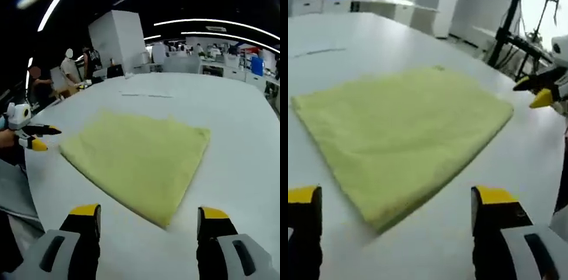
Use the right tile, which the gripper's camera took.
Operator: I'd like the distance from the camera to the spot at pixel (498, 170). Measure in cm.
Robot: It's roughly 24.8 cm from the lens.
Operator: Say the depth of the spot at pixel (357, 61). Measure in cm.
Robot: That's 36.2 cm.
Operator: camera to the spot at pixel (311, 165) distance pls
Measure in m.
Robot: Depth: 0.165 m.
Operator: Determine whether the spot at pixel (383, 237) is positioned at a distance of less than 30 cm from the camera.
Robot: yes
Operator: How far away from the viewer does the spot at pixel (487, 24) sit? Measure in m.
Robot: It's about 3.935 m away.
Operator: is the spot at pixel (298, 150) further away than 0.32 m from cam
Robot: no
